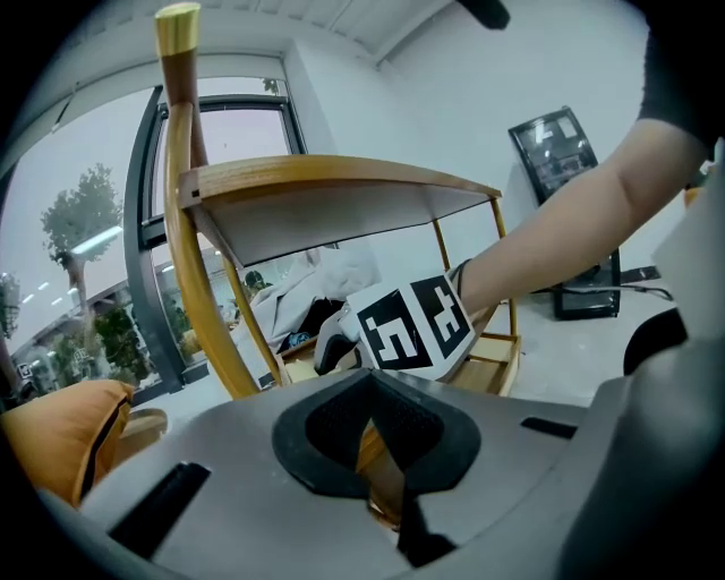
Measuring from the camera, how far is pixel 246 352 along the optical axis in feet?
1.300

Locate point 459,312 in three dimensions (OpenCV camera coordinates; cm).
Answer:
(7.4, 1.9, 12.3)

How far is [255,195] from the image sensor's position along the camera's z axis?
0.324 ft

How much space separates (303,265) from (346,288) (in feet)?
0.828

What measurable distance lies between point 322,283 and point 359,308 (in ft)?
1.471

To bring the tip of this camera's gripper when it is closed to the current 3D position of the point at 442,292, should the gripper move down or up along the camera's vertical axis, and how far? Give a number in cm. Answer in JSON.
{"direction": "up", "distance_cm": 5.0}

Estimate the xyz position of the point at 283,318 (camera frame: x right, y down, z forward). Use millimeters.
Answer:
(-266, 103, 526)

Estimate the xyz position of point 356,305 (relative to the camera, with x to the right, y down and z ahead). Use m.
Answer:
(-0.007, 0.014, 0.136)

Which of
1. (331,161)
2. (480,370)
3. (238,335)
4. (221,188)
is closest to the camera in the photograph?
(221,188)

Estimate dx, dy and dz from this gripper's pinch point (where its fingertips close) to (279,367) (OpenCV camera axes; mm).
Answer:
(-170, 99, 178)

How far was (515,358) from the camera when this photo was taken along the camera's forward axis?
417 millimetres

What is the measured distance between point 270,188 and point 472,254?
133.9cm

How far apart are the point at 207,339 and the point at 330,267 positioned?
0.510m

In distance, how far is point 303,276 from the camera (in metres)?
0.623

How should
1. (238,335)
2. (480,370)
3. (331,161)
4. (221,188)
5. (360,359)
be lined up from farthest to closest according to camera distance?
(480,370)
(238,335)
(360,359)
(331,161)
(221,188)

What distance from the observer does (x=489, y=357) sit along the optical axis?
572 mm

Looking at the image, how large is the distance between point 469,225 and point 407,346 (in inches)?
52.26

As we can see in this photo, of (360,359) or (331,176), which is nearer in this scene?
(331,176)

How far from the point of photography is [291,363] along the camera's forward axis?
316 millimetres

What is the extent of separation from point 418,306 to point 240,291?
0.989 feet

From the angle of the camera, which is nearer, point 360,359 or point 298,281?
point 360,359

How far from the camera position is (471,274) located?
16.0 cm

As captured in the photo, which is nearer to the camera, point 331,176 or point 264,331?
point 331,176

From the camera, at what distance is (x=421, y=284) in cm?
10.8

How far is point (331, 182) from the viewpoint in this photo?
10.4cm

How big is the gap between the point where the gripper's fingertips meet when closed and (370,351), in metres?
0.020

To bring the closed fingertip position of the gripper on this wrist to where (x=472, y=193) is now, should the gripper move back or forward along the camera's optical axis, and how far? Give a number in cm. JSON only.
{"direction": "forward", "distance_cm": 14.7}
